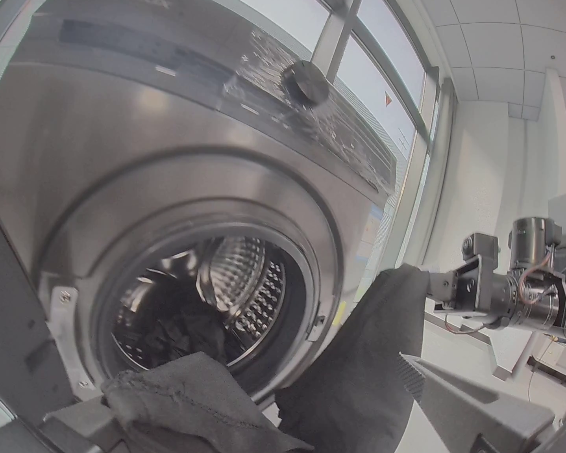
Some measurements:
### From this vantage point, how far off is the surface at column 469, row 157?
A. 292.4 centimeters B. 175.4 centimeters
B.

### From this vantage point, how far off is the surface at column 404, row 159?
A. 99.5 centimeters B. 183.6 centimeters C. 338.8 centimeters
B.

### From this vantage point, how far off is the surface at column 178, row 191?
A. 27.9 centimeters B. 11.7 centimeters C. 7.6 centimeters D. 18.1 centimeters
D.

